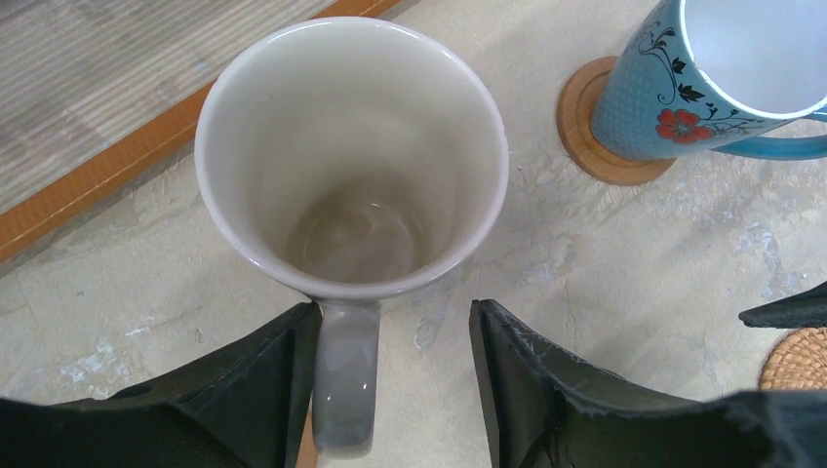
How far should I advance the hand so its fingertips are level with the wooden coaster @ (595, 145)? Measured along the approach axis, the fingertips are short of the wooden coaster @ (595, 145) by 15.0cm.
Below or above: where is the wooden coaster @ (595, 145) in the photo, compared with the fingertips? In the photo, the wooden coaster @ (595, 145) is above the fingertips.
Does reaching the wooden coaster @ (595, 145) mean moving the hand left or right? In the photo, the wooden coaster @ (595, 145) is found to the right of the gripper.
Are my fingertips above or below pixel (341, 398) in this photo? The fingertips appear above pixel (341, 398) in the photo.
